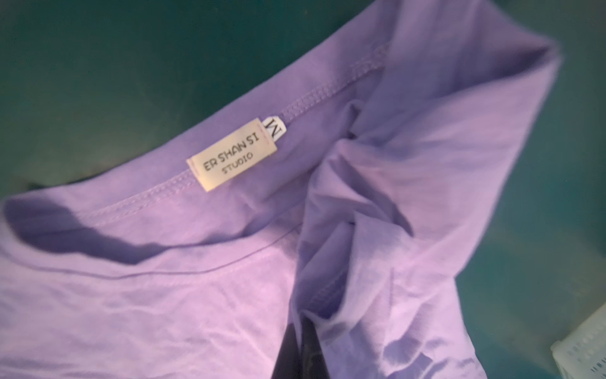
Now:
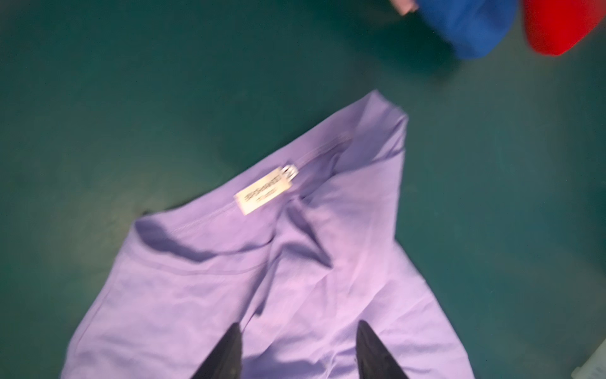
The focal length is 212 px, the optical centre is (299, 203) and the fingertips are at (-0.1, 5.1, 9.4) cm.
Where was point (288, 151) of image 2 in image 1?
[270, 94]
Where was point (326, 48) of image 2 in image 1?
out of view
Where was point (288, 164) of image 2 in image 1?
[271, 115]
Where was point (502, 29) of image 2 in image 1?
out of view
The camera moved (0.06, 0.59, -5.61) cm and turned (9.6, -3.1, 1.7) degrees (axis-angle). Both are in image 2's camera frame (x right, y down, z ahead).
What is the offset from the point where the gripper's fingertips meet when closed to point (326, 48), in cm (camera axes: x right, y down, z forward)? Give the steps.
Match in image 1: out of view, so can't triangulate
Estimated depth ≈ 15.3 cm
Right of the camera ≈ 1.9 cm
Down from the camera ≈ -10.5 cm
From the fingertips = (right, down, depth) - fingertips = (1.9, -10.5, 15.3) - (-0.1, 5.1, 9.4) = (2.0, -15.6, 5.9) cm
Would closing now pinch that exact spot? no
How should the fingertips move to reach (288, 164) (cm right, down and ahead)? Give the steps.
Match in image 1: (271, 115)
Lens distortion: small, but non-square pixels can throw off triangulation
Estimated depth ≈ 16.5 cm
Right of the camera ≈ -0.8 cm
Down from the camera ≈ -2.8 cm
From the fingertips = (right, down, depth) - fingertips = (-0.8, -2.8, 16.5) - (-0.1, 5.1, 9.4) = (-0.7, -7.9, 7.1) cm
Would closing now pinch that exact spot? no
